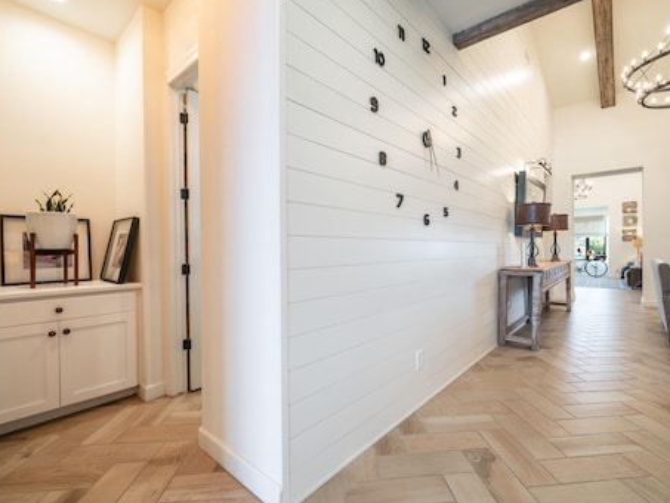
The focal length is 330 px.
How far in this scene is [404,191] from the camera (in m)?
1.99

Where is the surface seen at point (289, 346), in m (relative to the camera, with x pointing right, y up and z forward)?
(-0.17, -0.39, 1.37)

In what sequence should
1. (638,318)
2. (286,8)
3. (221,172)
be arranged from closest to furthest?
1. (286,8)
2. (221,172)
3. (638,318)

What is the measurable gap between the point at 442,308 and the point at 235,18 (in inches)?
84.2

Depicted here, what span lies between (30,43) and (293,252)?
2.77 metres

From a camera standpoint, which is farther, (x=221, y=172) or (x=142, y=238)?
(x=142, y=238)

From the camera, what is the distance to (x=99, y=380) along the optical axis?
2.41 meters

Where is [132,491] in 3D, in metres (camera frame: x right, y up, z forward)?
(-0.87, -1.05, 1.56)

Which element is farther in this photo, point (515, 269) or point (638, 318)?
point (638, 318)

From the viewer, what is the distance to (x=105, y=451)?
6.19ft

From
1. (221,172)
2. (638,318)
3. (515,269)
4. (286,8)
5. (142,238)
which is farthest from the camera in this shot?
(638,318)

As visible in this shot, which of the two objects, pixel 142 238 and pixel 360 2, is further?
pixel 142 238

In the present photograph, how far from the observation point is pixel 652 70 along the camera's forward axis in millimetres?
5489

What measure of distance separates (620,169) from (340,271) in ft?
23.2

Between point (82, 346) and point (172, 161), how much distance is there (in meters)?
1.38

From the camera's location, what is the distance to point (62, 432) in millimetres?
2112

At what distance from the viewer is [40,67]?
103 inches

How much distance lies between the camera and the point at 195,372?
2.66m

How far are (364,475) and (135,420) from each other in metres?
1.54

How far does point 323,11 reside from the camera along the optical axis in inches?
58.9

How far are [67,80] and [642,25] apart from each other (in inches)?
301

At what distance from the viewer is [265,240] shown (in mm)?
1408

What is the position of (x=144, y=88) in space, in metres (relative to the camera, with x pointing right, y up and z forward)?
(-1.37, 1.20, 2.56)
